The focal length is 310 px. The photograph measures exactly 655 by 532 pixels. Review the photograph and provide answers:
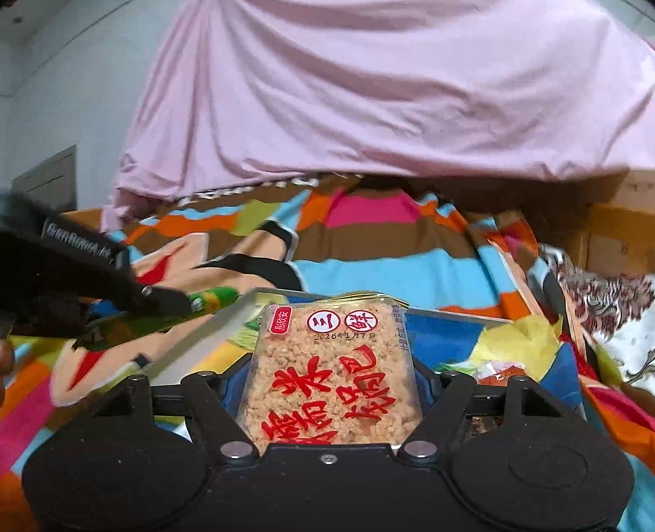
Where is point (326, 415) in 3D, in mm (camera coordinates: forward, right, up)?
(95, -1, -49)

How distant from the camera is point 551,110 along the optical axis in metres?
0.384

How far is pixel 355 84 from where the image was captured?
1.797 ft

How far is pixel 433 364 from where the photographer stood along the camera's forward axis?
276mm

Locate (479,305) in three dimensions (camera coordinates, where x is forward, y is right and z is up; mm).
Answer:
(338, 179, -45)

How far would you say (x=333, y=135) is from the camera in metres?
0.564

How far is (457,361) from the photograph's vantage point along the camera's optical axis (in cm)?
26.9

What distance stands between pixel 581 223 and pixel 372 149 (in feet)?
1.401

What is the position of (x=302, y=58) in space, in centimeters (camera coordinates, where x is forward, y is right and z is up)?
(60.3, -5.7, 47.8)

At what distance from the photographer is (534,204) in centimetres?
57.7

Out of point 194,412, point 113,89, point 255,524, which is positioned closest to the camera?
point 255,524

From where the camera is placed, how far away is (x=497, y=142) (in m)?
0.443

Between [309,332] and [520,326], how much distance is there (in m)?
0.237

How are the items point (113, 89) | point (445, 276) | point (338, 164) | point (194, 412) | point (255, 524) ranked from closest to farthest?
point (255, 524)
point (194, 412)
point (445, 276)
point (338, 164)
point (113, 89)

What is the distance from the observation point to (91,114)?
3.283ft

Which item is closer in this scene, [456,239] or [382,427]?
[382,427]

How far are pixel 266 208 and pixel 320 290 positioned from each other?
0.644ft

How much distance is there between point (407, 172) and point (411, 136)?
6.7cm

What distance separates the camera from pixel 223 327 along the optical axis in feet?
1.114

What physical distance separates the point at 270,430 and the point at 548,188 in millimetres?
696

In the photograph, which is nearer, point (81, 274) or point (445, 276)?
point (81, 274)

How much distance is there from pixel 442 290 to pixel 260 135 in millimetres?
512

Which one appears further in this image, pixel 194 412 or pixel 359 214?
pixel 359 214
